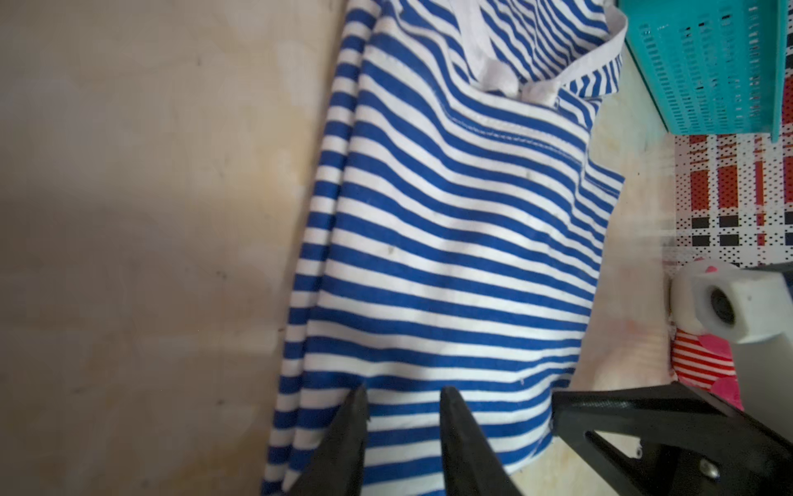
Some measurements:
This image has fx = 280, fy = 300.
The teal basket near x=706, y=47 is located 45 cm from the end effector's fingertips.
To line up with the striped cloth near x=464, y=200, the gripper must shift right.
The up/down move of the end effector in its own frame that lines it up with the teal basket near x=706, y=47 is 13 cm up.
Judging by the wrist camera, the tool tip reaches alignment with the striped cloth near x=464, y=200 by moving up.
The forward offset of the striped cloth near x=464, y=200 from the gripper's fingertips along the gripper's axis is 5 cm.
